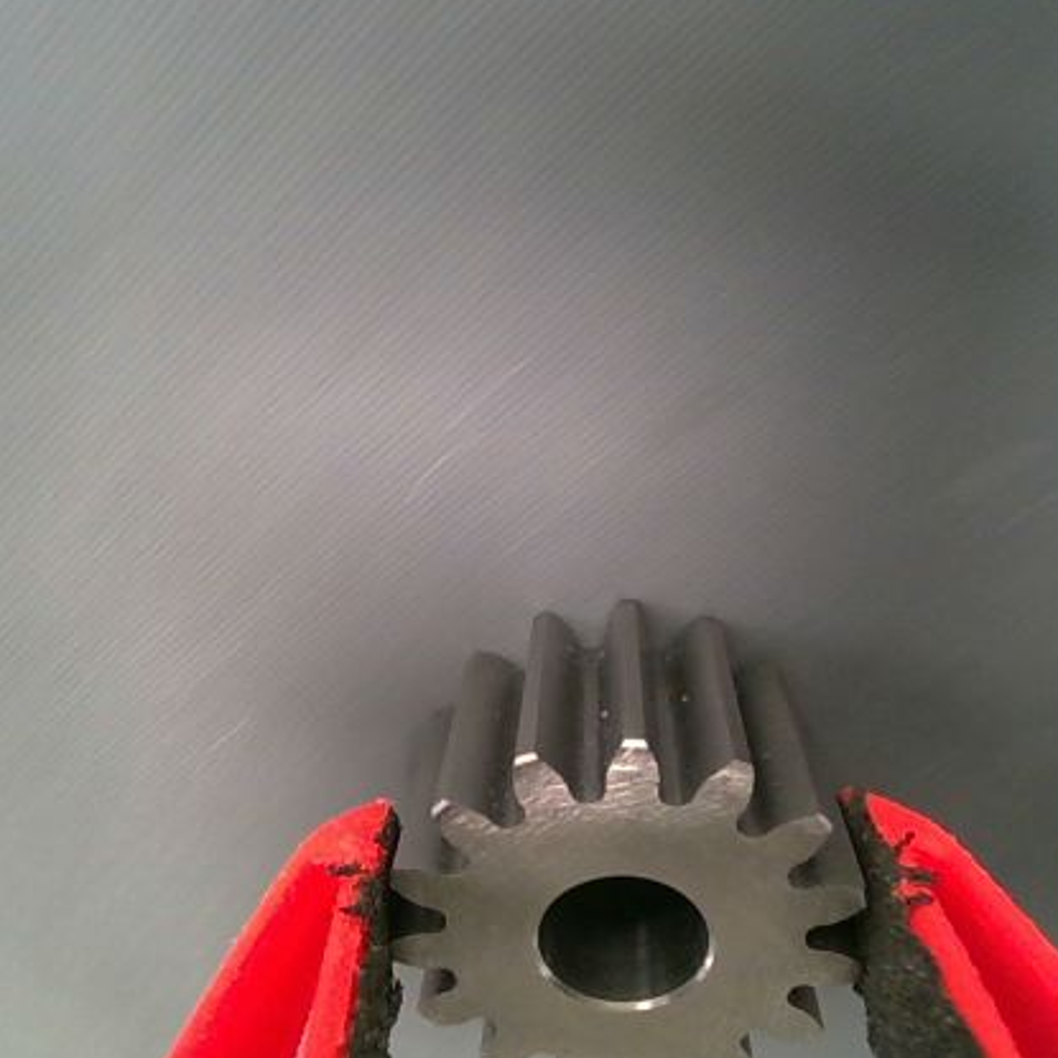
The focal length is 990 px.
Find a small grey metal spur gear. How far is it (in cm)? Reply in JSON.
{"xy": [630, 916], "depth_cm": 9.3}
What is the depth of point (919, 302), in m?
0.090
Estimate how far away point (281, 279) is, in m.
0.090
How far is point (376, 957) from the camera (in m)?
0.076
